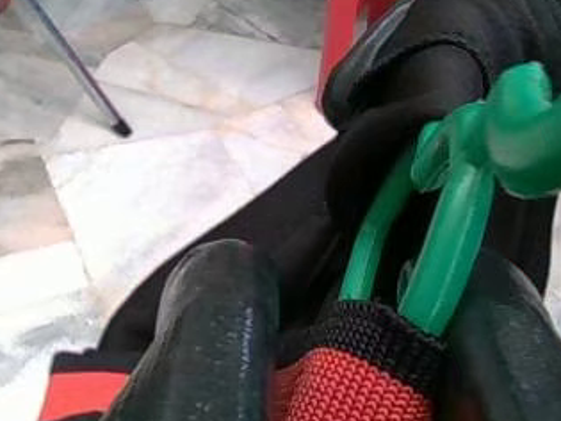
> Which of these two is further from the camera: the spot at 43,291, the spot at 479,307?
the spot at 43,291
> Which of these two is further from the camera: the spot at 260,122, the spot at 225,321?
the spot at 260,122
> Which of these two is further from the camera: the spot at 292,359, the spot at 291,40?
the spot at 291,40
